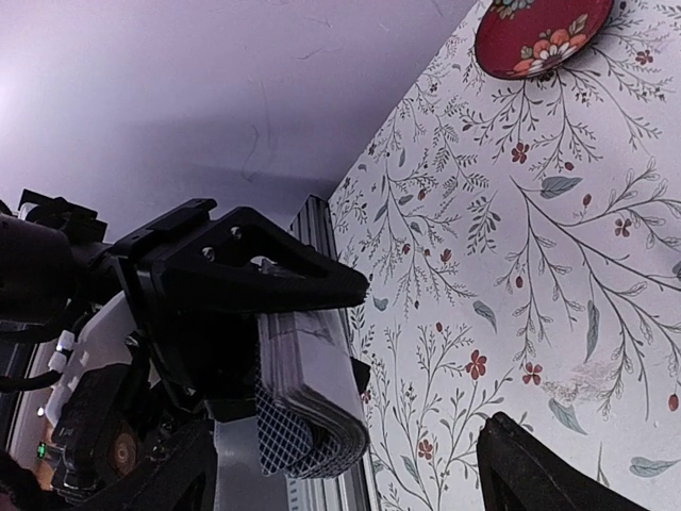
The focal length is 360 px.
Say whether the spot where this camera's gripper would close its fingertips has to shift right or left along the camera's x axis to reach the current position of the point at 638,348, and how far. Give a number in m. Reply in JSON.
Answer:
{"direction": "right", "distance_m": 0.152}

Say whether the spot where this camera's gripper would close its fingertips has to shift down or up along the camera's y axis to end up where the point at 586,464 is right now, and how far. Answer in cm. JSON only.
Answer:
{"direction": "down", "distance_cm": 6.0}

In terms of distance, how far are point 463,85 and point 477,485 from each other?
1.187 ft

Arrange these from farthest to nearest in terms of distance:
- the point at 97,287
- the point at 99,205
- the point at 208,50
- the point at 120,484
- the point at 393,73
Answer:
1. the point at 99,205
2. the point at 393,73
3. the point at 208,50
4. the point at 97,287
5. the point at 120,484

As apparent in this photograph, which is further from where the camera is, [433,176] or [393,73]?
[393,73]

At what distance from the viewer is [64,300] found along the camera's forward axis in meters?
0.157

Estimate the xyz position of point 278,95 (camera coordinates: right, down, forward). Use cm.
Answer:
(-9.4, -23.1, 49.1)

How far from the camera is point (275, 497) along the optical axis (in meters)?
0.403

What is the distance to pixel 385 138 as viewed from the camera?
454 millimetres

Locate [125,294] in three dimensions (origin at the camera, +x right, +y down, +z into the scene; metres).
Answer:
(-0.097, 0.018, 0.142)

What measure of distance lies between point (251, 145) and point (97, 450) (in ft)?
1.710

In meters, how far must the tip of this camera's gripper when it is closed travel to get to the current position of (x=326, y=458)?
0.023

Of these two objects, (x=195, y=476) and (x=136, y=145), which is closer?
(x=195, y=476)

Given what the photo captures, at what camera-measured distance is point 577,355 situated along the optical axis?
0.562 ft

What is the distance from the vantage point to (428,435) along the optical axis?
0.805 feet

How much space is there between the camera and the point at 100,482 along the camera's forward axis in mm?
79

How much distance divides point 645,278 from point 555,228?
73 mm

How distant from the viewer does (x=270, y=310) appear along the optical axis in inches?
5.19

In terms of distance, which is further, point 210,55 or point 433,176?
point 210,55

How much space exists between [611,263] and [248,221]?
0.650ft

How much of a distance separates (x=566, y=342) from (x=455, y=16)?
0.461 m

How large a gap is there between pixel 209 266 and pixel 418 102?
363mm

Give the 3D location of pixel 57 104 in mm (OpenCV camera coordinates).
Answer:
(-454, -237, 421)

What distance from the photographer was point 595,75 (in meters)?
0.200

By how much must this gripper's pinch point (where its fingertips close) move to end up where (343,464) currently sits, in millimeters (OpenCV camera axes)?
(-1, 20, 18)

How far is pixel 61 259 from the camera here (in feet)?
0.508

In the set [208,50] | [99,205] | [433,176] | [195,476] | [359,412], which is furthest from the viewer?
[99,205]
